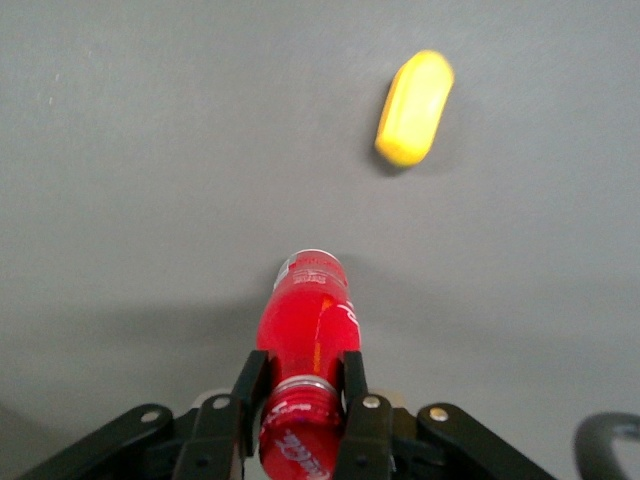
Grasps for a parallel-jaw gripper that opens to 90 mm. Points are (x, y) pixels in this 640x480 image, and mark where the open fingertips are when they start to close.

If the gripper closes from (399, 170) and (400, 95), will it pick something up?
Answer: No

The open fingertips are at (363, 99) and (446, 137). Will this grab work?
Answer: Yes

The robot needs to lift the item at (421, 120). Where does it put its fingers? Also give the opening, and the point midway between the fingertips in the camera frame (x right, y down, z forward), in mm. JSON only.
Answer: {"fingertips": [[370, 101], [442, 128]], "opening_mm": 61, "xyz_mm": [65, -99, 303]}

